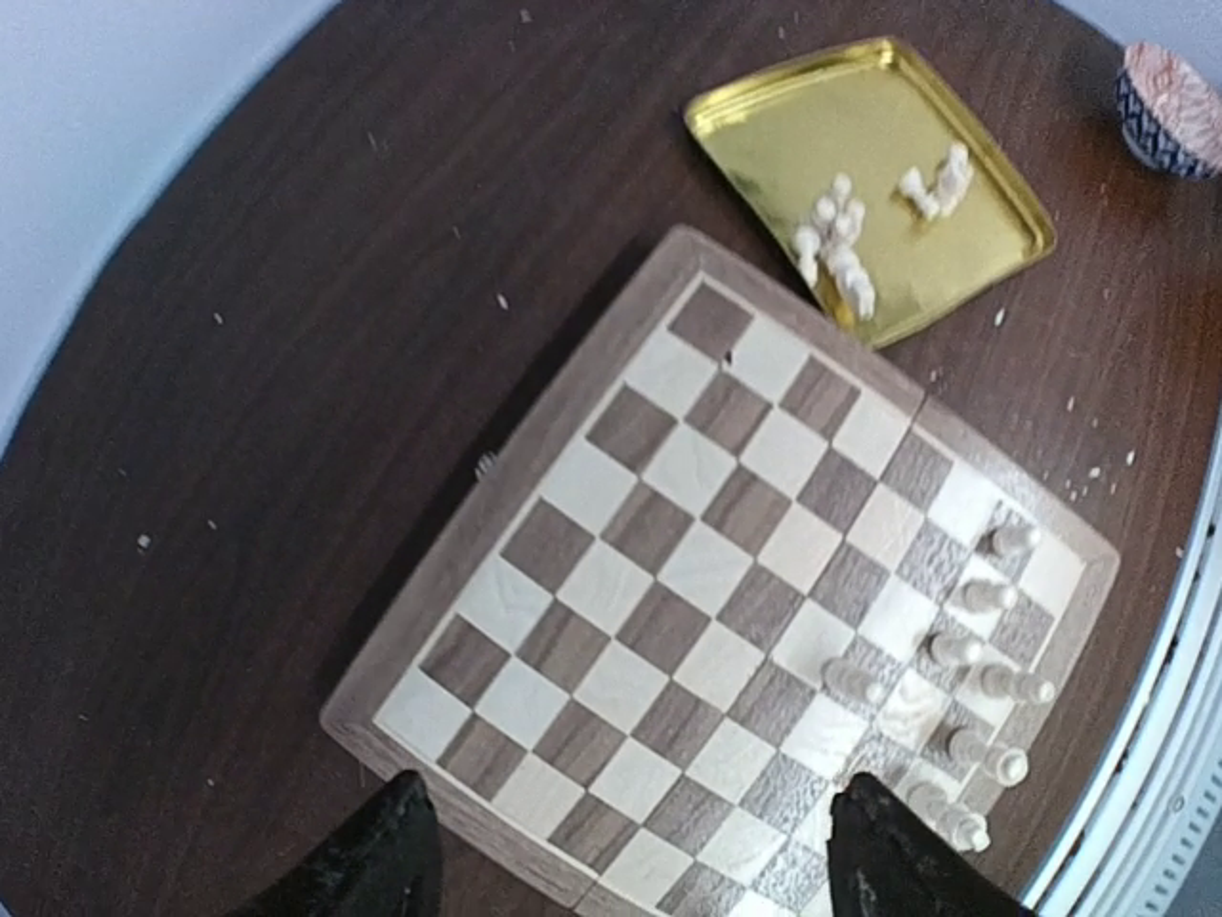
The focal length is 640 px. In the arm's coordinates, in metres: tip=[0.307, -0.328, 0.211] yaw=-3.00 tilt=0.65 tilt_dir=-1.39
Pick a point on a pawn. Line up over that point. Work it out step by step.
Pawn: pixel (986, 597)
Where the gripper would land: (648, 695)
Error right in the picture ~ 0.154 m
Error up in the picture ~ 0.037 m
Picture right, in the arm's axes = (cos(yaw), sin(yaw)) = (cos(-3.00), sin(-3.00)) = (-0.990, -0.141)
Picture up, in the arm's axes = (-sin(yaw), cos(yaw)) = (0.141, -0.990)
Move = error right * picture right + error up * picture up = 0.154 * (-0.990, -0.141) + 0.037 * (0.141, -0.990) = (-0.147, -0.058) m
Goal = tip + move = (0.307, -0.328) + (-0.147, -0.058) = (0.160, -0.386) m
Distance to move = sqrt((-0.147)**2 + (-0.058)**2) = 0.158 m
Already lined up (within 0.02 m)? 0.158 >= 0.02, so no
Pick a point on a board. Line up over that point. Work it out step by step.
Board: pixel (732, 505)
Where the gripper would land: (648, 695)
Error right in the picture ~ 0.036 m
Error up in the picture ~ 0.080 m
Picture right, in the arm's axes = (cos(yaw), sin(yaw)) = (cos(-3.00), sin(-3.00)) = (-0.990, -0.141)
Picture up, in the arm's axes = (-sin(yaw), cos(yaw)) = (0.141, -0.990)
Move = error right * picture right + error up * picture up = 0.036 * (-0.990, -0.141) + 0.080 * (0.141, -0.990) = (-0.024, -0.084) m
Goal = tip + move = (0.307, -0.328) + (-0.024, -0.084) = (0.283, -0.412) m
Distance to move = sqrt((-0.024)**2 + (-0.084)**2) = 0.087 m
Already lined up (within 0.02 m)? 0.087 >= 0.02, so no
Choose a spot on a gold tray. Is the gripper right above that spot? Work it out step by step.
Gold tray: pixel (863, 109)
Where the gripper would land: (648, 695)
Error right in the picture ~ 0.136 m
Error up in the picture ~ 0.329 m
Picture right, in the arm's axes = (cos(yaw), sin(yaw)) = (cos(-3.00), sin(-3.00)) = (-0.990, -0.141)
Picture up, in the arm's axes = (-sin(yaw), cos(yaw)) = (0.141, -0.990)
Move = error right * picture right + error up * picture up = 0.136 * (-0.990, -0.141) + 0.329 * (0.141, -0.990) = (-0.088, -0.345) m
Goal = tip + move = (0.307, -0.328) + (-0.088, -0.345) = (0.219, -0.673) m
Distance to move = sqrt((-0.088)**2 + (-0.345)**2) = 0.356 m
Lined up (within 0.02 m)? 0.356 >= 0.02, so no
